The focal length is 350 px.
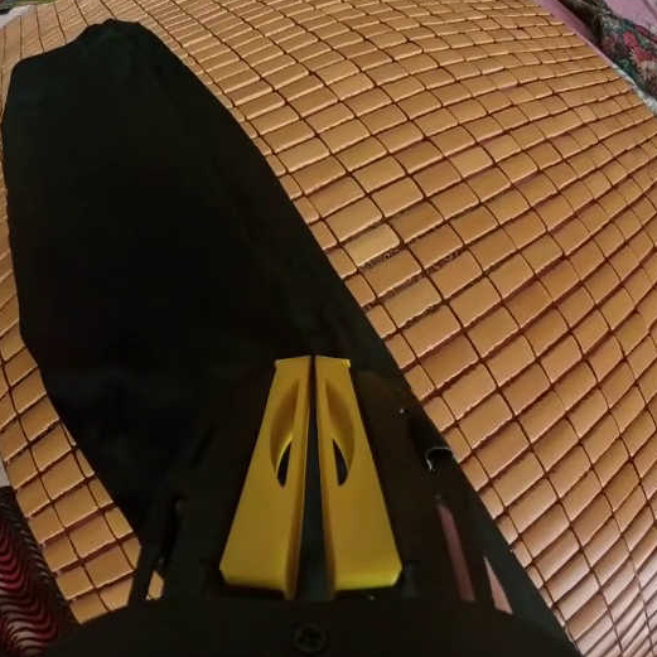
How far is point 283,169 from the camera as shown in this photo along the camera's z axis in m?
0.254

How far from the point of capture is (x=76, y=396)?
20.5 centimetres

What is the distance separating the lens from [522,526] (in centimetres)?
19.8

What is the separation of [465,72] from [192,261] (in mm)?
318

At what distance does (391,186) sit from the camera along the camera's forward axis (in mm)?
253

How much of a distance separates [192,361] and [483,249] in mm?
218

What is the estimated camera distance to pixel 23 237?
23.6 cm

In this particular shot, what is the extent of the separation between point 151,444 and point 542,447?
0.873ft

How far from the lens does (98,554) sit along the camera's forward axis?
0.181 meters

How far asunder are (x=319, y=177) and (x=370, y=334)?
126mm

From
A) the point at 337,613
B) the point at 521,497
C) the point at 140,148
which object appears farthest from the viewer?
the point at 140,148

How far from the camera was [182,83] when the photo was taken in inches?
10.83

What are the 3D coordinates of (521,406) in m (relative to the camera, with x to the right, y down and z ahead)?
(0.133, 0.051, 0.219)

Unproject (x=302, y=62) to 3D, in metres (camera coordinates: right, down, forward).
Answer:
(-0.023, -0.256, 0.287)

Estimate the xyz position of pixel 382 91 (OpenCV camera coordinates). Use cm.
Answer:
(5.0, -21.2, 27.7)

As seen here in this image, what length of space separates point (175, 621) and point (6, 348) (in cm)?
29.6

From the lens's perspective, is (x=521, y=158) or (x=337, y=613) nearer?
(x=337, y=613)

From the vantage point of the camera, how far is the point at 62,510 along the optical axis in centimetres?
18.7

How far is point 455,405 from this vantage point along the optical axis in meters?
0.217

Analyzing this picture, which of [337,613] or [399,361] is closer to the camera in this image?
[337,613]

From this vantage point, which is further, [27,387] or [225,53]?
[225,53]

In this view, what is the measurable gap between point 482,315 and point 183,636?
0.240 meters

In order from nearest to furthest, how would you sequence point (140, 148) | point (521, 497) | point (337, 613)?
point (337, 613) → point (521, 497) → point (140, 148)
